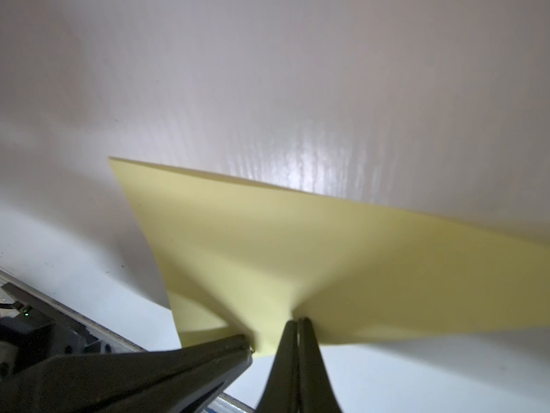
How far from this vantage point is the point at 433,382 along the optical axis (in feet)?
0.26

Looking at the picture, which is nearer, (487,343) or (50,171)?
(487,343)

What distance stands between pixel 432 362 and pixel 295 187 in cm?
7.3

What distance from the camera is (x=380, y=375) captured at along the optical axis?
9.0 centimetres

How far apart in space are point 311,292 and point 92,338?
0.39 metres

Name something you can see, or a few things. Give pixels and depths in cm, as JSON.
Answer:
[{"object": "white table", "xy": [318, 89], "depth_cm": 4.4}, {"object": "pale-yellow square paper", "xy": [353, 257], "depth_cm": 6.4}]

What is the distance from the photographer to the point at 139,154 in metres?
0.07

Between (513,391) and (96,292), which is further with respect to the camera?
(96,292)

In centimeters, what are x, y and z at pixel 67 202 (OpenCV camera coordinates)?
(-10.0, -0.2, 12.2)

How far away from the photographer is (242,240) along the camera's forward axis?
8.0 cm

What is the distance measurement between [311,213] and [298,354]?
4.8cm

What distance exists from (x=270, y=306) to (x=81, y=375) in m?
0.09

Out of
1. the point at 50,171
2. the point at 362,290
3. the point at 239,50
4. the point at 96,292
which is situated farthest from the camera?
the point at 96,292

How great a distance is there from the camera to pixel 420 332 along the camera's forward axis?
6.8cm

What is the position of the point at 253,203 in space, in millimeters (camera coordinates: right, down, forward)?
(-6, -1, 68)

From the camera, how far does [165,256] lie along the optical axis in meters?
0.11

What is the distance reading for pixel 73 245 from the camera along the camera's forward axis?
0.16m

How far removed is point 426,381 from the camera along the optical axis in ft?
0.27
